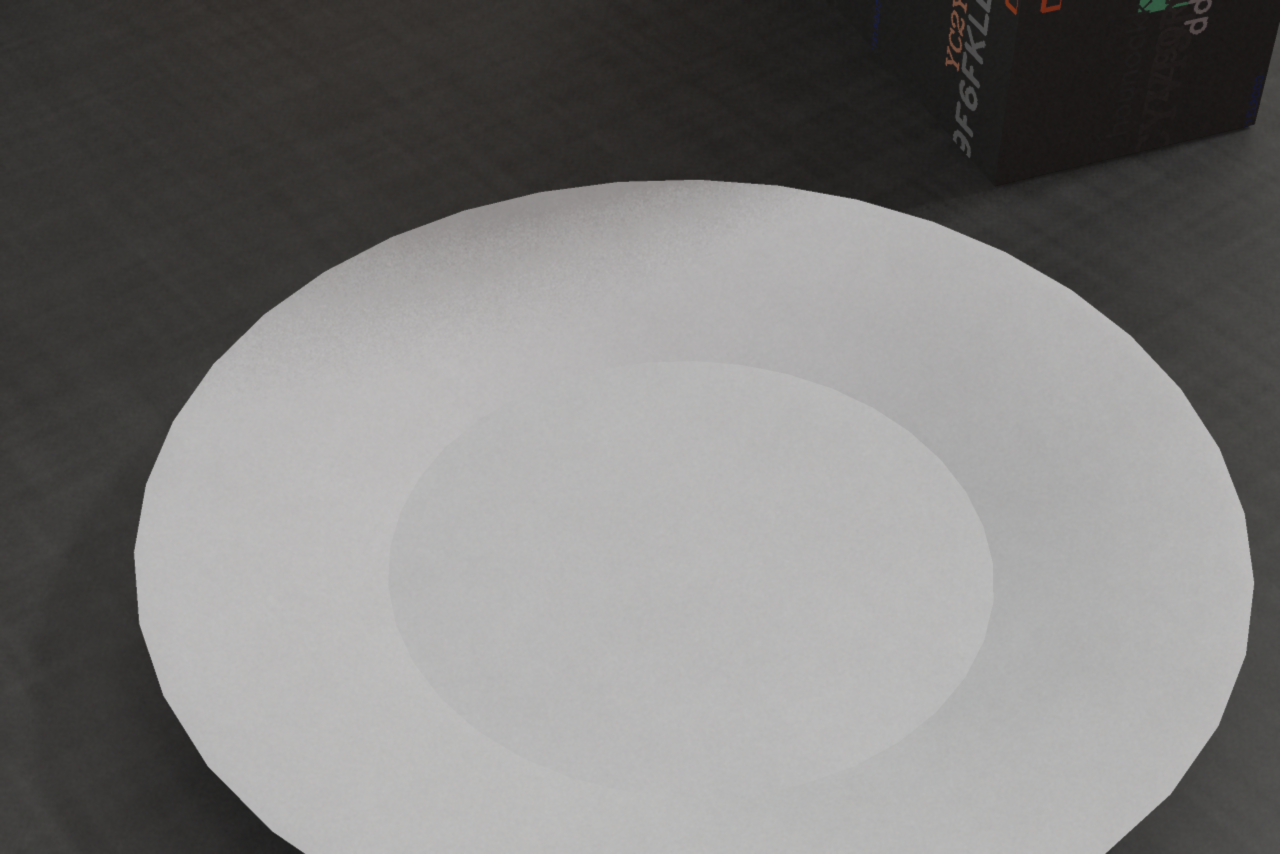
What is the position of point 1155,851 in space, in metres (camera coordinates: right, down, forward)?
(0.070, 0.058, 0.282)

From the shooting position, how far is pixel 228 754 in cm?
27.4

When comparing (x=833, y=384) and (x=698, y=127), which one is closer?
(x=833, y=384)

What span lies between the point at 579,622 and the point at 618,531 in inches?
0.78

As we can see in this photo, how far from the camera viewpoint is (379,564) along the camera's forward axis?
1.035ft

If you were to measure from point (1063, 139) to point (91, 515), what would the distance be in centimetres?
19.3

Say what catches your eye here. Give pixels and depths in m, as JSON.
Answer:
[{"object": "plate", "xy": [692, 542], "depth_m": 0.320}]

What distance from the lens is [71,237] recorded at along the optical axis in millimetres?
384

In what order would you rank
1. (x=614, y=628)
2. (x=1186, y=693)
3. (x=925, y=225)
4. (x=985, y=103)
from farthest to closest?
1. (x=985, y=103)
2. (x=925, y=225)
3. (x=614, y=628)
4. (x=1186, y=693)

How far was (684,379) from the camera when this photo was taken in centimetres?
34.9

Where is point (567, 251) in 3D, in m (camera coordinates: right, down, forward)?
(-0.013, -0.030, 0.360)

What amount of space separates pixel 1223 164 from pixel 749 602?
0.508ft

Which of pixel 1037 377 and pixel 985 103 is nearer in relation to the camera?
pixel 1037 377

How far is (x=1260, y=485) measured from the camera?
13.24 inches

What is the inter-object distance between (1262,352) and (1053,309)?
0.043 m

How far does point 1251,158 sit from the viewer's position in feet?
1.329

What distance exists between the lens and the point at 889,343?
0.348m

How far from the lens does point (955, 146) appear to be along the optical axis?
0.407m
